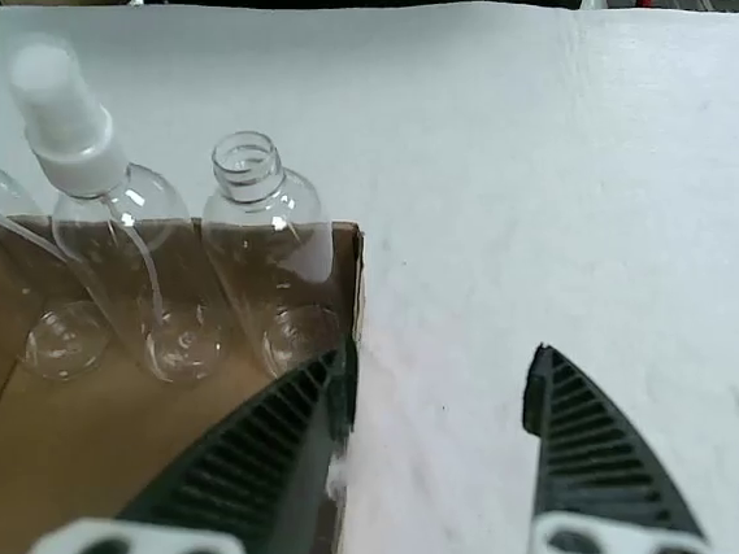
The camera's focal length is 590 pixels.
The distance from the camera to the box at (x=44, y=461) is 23.8 cm.
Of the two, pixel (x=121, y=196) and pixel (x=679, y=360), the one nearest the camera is pixel (x=121, y=196).
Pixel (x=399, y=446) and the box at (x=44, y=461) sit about 14.2 cm from each other.
